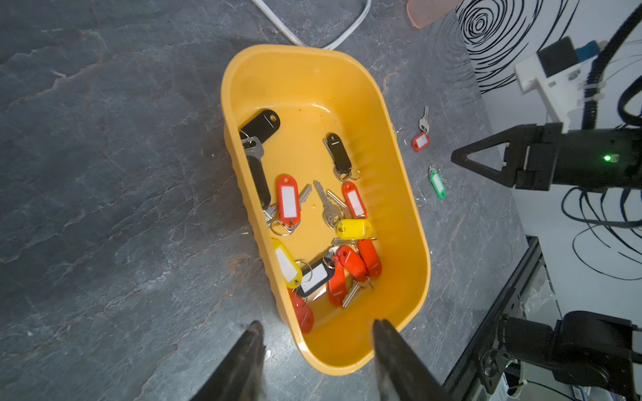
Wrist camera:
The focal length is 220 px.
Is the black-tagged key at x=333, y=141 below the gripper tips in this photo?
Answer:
no
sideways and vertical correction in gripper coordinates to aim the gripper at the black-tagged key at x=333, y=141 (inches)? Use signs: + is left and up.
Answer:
(-0.7, +1.1)
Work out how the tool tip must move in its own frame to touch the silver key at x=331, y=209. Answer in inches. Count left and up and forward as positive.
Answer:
(-0.6, -1.3, +6.3)
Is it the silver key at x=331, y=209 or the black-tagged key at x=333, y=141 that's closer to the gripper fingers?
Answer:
silver key
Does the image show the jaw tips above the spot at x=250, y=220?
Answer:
no
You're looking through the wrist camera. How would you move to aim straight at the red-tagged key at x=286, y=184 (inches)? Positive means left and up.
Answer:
(+1.3, +0.0)
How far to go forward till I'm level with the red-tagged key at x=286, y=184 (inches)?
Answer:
5.8
